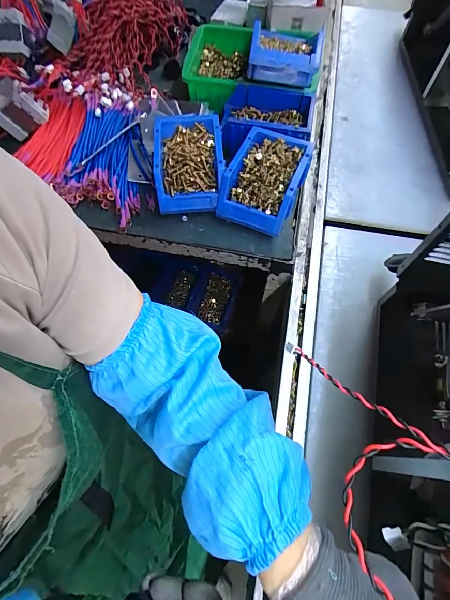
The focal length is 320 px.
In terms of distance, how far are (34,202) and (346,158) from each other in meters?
0.583

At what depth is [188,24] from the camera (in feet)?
2.220

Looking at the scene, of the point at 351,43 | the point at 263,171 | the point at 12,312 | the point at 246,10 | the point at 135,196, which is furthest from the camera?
the point at 351,43

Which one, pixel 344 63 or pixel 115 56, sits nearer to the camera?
pixel 115 56

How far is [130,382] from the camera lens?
25.8 centimetres

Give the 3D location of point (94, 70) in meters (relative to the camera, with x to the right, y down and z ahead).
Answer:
(-0.242, -0.426, 0.592)

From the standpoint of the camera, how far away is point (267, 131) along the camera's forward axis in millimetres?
506

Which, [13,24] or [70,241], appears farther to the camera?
[13,24]

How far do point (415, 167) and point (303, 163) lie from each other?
24.7 cm

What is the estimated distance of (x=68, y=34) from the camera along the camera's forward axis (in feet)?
2.106

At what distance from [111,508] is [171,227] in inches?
15.78

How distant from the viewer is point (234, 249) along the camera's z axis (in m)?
0.503

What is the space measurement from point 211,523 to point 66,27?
876 millimetres

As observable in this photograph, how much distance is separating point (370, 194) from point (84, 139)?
0.527m

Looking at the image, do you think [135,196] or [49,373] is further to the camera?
[135,196]

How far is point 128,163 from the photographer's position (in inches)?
21.91

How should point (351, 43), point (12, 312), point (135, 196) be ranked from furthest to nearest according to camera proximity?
point (351, 43)
point (135, 196)
point (12, 312)

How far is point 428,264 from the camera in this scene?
0.397 meters

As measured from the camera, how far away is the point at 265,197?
47.7cm

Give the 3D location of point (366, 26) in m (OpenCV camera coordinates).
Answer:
(0.335, -0.644, 0.751)

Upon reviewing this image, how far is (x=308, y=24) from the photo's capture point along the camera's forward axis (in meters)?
0.593

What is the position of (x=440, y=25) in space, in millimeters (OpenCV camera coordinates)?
(468, -597, 692)

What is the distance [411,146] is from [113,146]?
1.791ft
